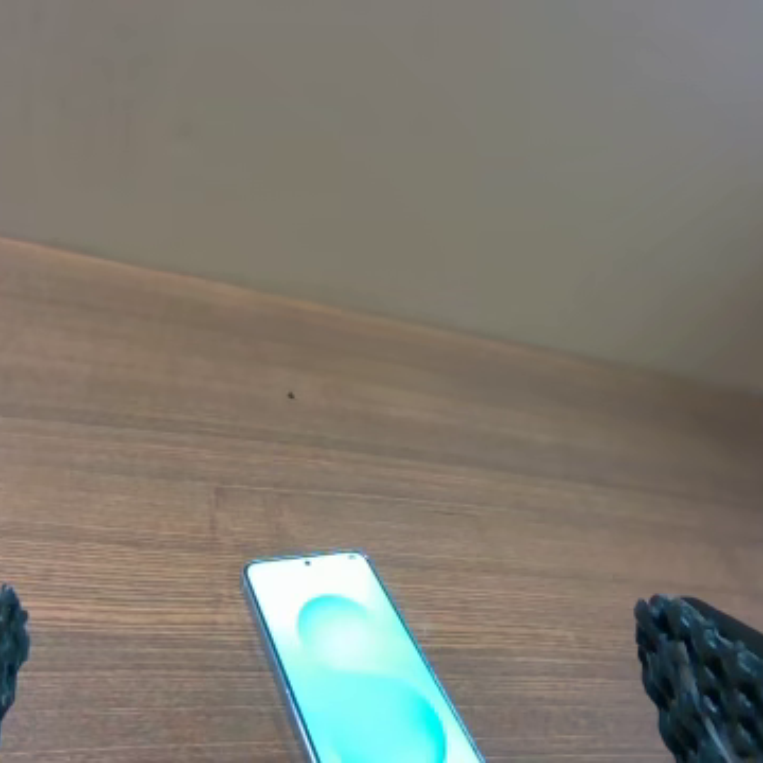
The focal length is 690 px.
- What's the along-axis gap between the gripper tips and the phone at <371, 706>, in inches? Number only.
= 4.9
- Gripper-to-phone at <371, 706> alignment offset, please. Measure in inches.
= right: 0.5, down: 6.8
